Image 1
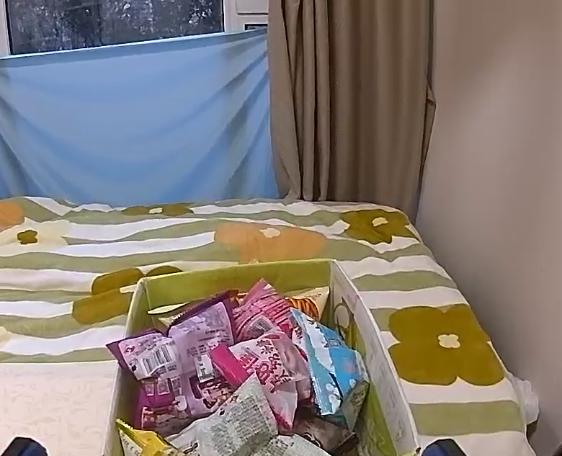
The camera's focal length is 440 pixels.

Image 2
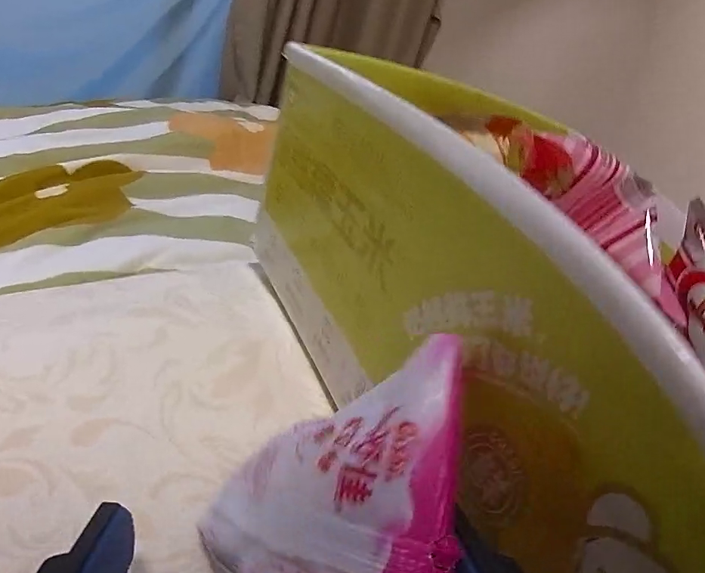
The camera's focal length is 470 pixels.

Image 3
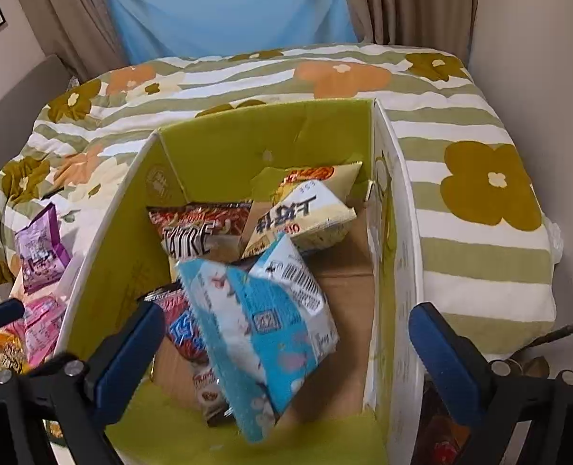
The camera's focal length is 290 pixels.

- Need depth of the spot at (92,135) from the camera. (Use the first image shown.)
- 1623 mm, roughly.
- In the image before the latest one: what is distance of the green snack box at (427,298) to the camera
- I'd estimate 142 mm.
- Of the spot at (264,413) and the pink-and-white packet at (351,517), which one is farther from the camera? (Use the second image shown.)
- The spot at (264,413).
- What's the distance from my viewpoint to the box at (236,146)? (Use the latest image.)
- 317 mm from the camera.
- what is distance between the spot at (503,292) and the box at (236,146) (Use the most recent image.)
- I'd say 501 mm.
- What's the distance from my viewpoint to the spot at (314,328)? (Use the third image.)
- I'd say 169 mm.
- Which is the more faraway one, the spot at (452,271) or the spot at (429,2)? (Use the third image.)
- The spot at (429,2) lies farther out.
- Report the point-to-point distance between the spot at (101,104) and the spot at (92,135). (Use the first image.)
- Best guess: 133 mm.
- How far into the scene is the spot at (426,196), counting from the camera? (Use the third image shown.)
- Around 547 mm.
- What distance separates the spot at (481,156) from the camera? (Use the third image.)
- About 561 mm from the camera.
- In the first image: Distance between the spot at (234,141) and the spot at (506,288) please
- Looks like 1127 mm.
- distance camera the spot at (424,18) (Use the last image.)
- I'd say 931 mm.
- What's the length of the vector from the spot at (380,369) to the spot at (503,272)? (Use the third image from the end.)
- It's about 827 mm.
